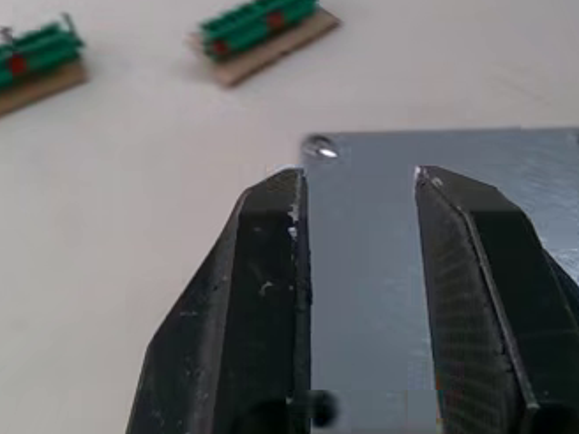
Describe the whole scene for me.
Two black gripper fingers reach in from the bottom of a slightly blurry view, over a pale surface and a flat grey plate with a shiny round fastener at its corner. Near the top are two green objects with red patches, each resting on a brown base.

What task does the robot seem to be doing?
It seems to be moving its open gripper over the work area, perhaps to pick something up.

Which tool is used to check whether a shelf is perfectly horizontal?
A spirit level

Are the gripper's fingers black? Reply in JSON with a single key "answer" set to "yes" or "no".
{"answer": "yes"}

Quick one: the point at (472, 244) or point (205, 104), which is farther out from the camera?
point (205, 104)

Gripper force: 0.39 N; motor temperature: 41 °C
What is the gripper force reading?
0.39 N

